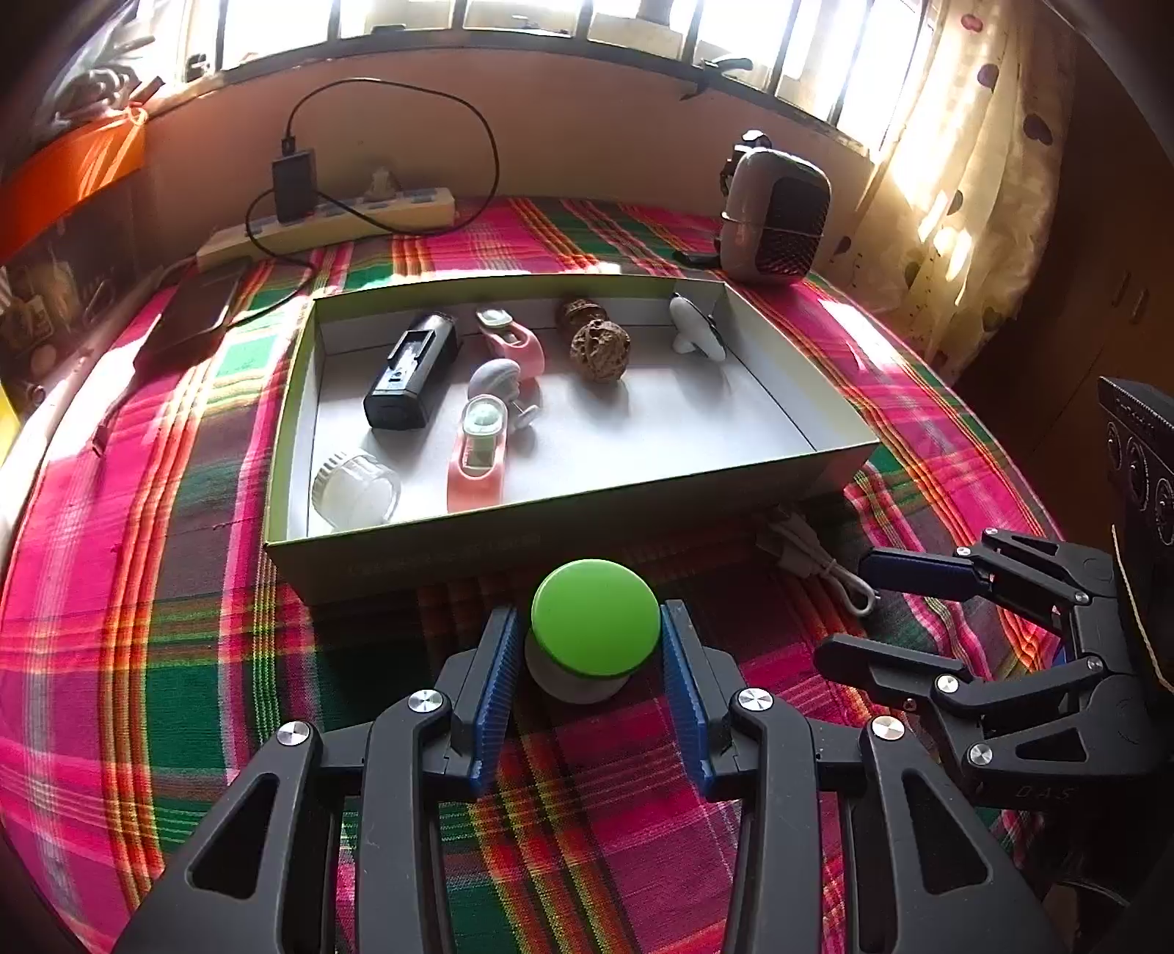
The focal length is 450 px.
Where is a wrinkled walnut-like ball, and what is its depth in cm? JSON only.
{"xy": [601, 346], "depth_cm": 20.0}
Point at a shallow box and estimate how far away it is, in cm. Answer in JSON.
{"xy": [690, 439], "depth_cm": 20.5}
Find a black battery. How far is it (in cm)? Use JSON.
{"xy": [409, 385], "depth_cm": 16.6}
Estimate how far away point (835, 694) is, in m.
0.136
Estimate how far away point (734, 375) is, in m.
0.248
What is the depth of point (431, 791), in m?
0.062
